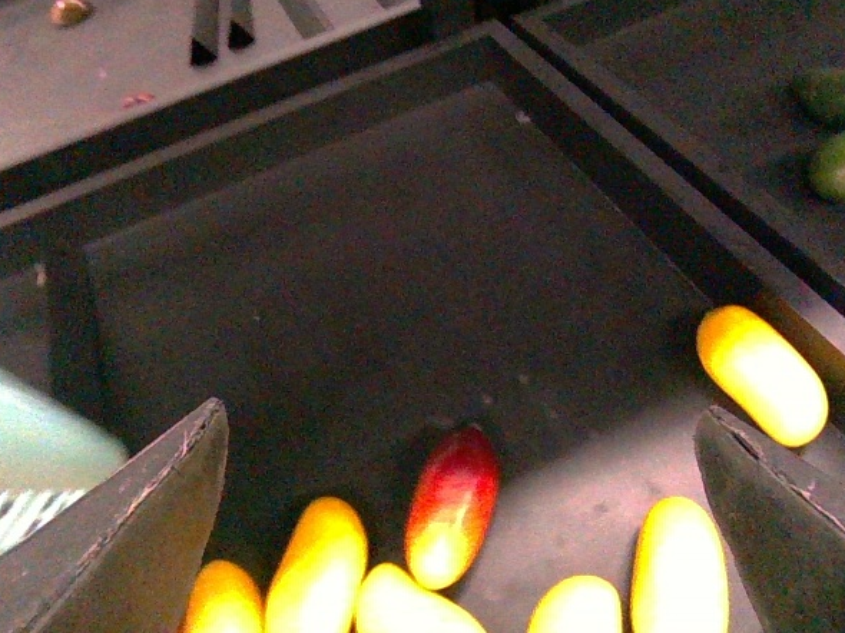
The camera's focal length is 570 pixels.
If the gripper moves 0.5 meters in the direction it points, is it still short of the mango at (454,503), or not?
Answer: No
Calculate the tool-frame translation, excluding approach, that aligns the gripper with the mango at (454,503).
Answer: Right by 0.020 meters and down by 0.262 meters
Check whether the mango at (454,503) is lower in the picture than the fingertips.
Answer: Yes
